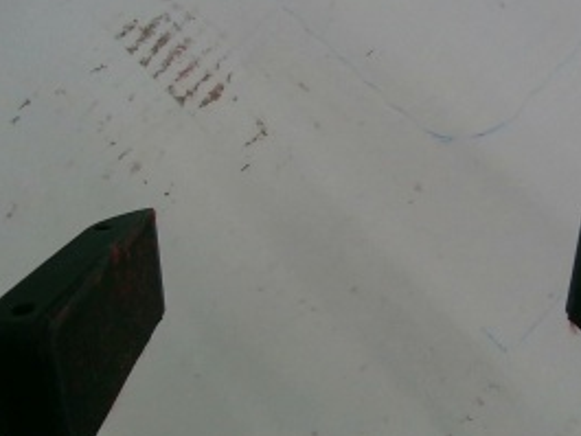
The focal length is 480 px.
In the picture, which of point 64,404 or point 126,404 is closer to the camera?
point 64,404

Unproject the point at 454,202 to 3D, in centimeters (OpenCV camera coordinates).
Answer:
(7.5, -0.7, 21.3)

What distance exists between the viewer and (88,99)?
250 mm

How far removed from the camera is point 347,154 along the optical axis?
0.738 ft

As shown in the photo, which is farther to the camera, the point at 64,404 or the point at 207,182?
the point at 207,182

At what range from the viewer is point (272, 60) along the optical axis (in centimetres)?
24.1

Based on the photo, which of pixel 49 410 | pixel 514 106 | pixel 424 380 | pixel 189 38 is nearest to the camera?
pixel 49 410

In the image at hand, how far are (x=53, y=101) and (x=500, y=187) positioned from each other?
227 millimetres

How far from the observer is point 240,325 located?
8.45 inches

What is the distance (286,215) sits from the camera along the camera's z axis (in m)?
0.222

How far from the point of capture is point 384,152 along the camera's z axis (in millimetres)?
223

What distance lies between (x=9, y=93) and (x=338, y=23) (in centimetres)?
17.7

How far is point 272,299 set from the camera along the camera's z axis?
0.215m

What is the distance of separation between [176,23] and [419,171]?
150mm

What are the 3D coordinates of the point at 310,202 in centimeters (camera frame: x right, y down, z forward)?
(1.0, -0.7, 22.2)

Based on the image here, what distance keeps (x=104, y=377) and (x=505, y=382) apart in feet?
0.568

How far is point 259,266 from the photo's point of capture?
219mm

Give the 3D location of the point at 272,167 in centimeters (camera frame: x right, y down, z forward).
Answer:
(-0.8, -2.4, 22.8)

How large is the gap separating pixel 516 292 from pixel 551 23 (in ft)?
0.447

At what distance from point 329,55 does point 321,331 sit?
0.442 ft

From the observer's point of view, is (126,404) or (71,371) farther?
(126,404)

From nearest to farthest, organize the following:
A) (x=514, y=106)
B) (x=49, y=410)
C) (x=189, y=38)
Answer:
(x=49, y=410)
(x=514, y=106)
(x=189, y=38)

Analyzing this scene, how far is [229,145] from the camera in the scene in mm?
234
